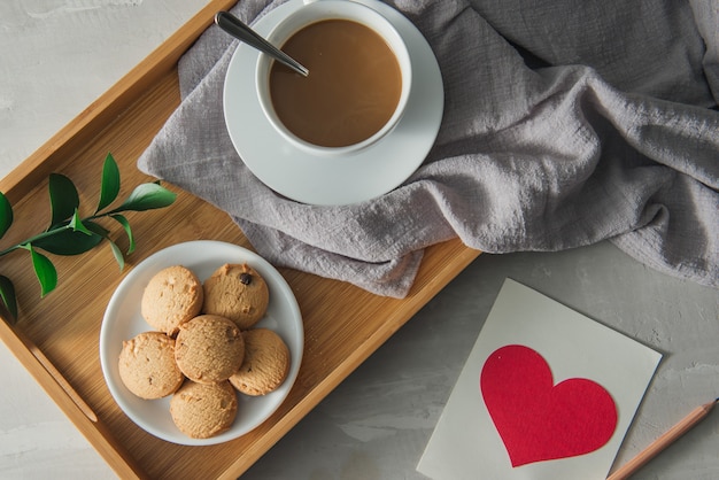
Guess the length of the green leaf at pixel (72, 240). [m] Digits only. 0.049
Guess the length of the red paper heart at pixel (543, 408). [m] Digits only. 0.099
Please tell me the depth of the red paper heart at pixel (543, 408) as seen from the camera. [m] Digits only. 0.722
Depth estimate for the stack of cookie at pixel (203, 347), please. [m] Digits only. 0.646
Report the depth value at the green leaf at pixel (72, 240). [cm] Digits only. 68.0
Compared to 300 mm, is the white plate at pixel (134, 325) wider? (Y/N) N.
